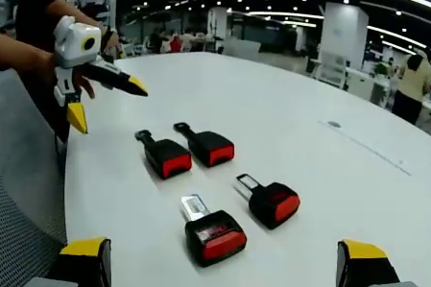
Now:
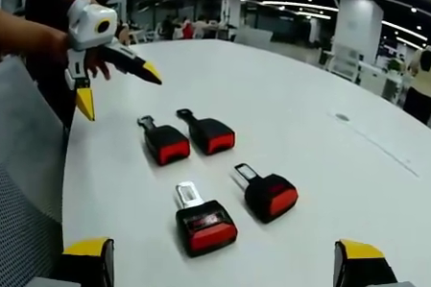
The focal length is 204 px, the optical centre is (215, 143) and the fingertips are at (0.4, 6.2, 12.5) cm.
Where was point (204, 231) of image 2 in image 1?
[215, 240]
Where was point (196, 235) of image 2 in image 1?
[208, 245]
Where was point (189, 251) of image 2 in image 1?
[201, 260]
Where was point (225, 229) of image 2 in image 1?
[235, 238]
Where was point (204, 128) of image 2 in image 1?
[203, 140]
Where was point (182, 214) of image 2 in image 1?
[192, 225]
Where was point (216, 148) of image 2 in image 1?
[217, 160]
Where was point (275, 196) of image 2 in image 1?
[279, 203]
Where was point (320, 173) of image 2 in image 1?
[317, 179]
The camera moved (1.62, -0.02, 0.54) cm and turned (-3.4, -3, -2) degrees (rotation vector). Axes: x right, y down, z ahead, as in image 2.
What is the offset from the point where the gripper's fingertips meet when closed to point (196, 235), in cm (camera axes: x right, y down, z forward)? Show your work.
Match in image 1: (208, 245)
Lens distortion: large, but it mostly cancels out here
Without the rotation = (208, 245) rotated by (3.4, 3, 2) degrees = (215, 230)
Disparity in x = 215 - 196 = 19 px
Pixels from centre = 215 - 215 = 0 px
Depth = (focal length * move right - pixels from centre * move ahead) / disparity = (204 * 1.62 - 0 * 0.54) / 19 = (330.48 - 0) / 19 = 330.48 / 19 = 17.4 cm
Right of the camera ~ -1.8 cm
Down from the camera ~ 8.5 cm
Offset = (right, down, depth) - fingertips = (-1.8, 8.5, 17.4) - (0.4, 6.2, 12.5) = (-2.2, 2.3, 4.9) cm
Would the fingertips close on that exact spot? no
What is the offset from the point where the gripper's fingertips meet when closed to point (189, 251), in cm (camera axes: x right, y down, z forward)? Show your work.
Match in image 1: (201, 260)
Lens distortion: large, but it mostly cancels out here
Without the rotation = (201, 260) rotated by (3.4, 3, 2) degrees = (208, 244)
Disparity in x = 208 - 189 = 19 px
Pixels from centre = 208 - 215 = -7 px
Depth = (focal length * move right - pixels from centre * move ahead) / disparity = (204 * 1.62 - (-7) * 0.54) / 19 = (330.48 - (-3.78)) / 19 = 334.26 / 19 = 17.6 cm
Right of the camera ~ -2.5 cm
Down from the camera ~ 10.3 cm
Offset = (right, down, depth) - fingertips = (-2.5, 10.3, 17.6) - (0.4, 6.2, 12.5) = (-2.9, 4.1, 5.1) cm
Would the fingertips close on that exact spot? no
